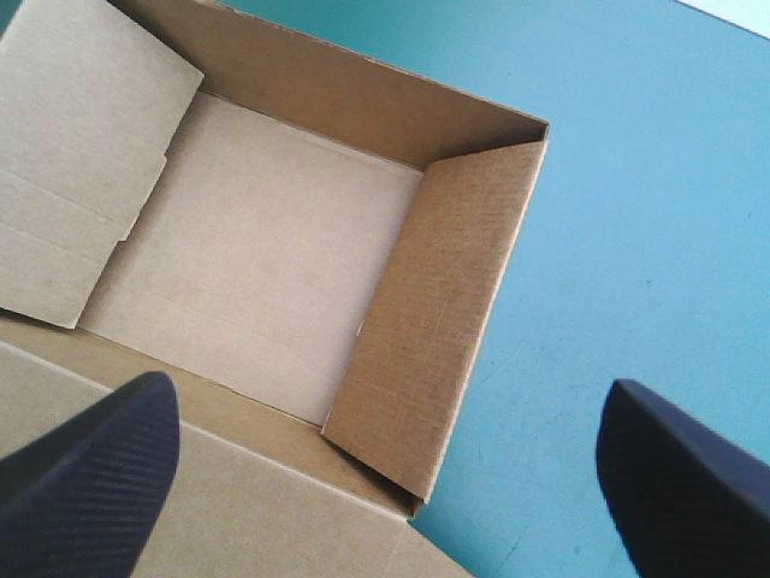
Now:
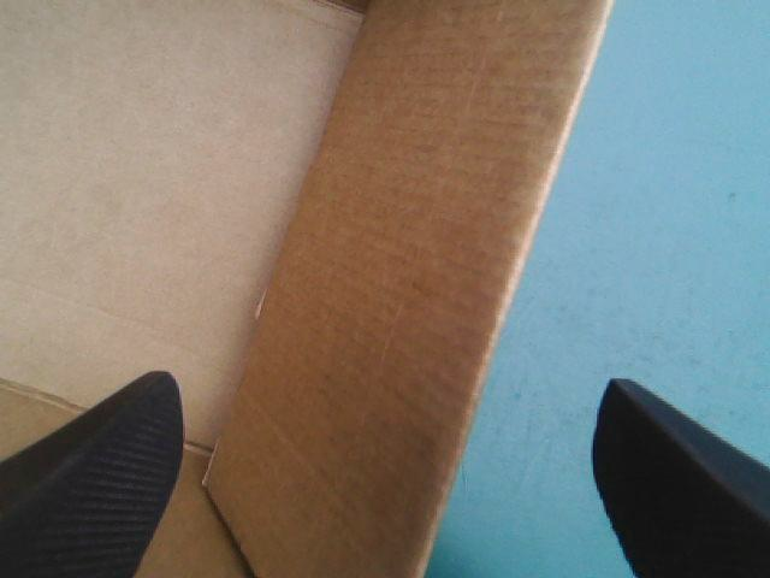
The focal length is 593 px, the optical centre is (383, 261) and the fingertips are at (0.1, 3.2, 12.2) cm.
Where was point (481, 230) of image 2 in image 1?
[485, 259]
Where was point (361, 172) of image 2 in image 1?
[423, 246]
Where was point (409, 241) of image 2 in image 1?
[449, 273]
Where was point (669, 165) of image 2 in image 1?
[606, 262]
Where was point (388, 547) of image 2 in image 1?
[438, 409]
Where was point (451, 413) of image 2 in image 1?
[470, 340]
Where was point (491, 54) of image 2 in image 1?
[490, 185]
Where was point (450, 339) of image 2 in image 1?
[470, 310]
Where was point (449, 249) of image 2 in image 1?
[470, 271]
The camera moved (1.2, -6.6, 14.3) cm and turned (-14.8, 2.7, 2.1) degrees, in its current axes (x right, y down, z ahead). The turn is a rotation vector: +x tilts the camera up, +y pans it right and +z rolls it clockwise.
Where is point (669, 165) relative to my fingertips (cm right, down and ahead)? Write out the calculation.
Match in image 1: (606, 262)
Lens distortion: small
With the camera's turn undone = (606, 262) rotated by (14.8, -2.7, -2.1) degrees = (579, 99)
Disparity in x = 579 − 669 = -90 px
Pixels from centre = 579 − 383 = 196 px
Depth = (focal length × move right − pixels from centre × move ahead) / disparity = (593 × 1.2 − 196 × 14.3) / (-90) = (711.6 − 2802.8) / (-90) = -2091.2 / (-90) = 23.2 cm
Right of the camera = (x − centre x) × depth / focal length = (669 − 383) × 23.2 / 593 = 11.2 cm
Down from the camera = (y − centre y) × depth / focal length = (165 − 261) × 23.2 / 593 = -3.8 cm
From the fingertips = (right, down, depth) − fingertips = (11.2, -3.8, 23.2) − (0.1, 3.2, 12.2) = (11.1, -7.0, 11.0) cm
If I closed now, would that point be between the fingertips? no
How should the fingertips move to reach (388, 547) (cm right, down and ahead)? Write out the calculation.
Match in image 1: (438, 409)
Lens distortion: small
With the camera's turn undone = (438, 409) rotated by (14.8, -2.7, -2.1) degrees = (411, 251)
Disparity in y = 251 − 547 = -296 px
Pixels from centre = 251 − 261 = -10 px
Depth = (focal length × move down − pixels from centre × move ahead) / disparity = (593 × (-6.6) − (-10) × 14.3) / (-296) = (-3913.8 − (-143)) / (-296) = -3770.8 / (-296) = 12.7 cm
Right of the camera = (x − centre x) × depth / focal length = (388 − 383) × 12.7 / 593 = 0.1 cm
Down from the camera = (y − centre y) × depth / focal length = (547 − 261) × 12.7 / 593 = 6.1 cm
From the fingertips = (right, down, depth) − fingertips = (0.1, 6.1, 12.7) − (0.1, 3.2, 12.2) = (0.0, 2.9, 0.5) cm
If I closed now, would that point be between the fingertips? no
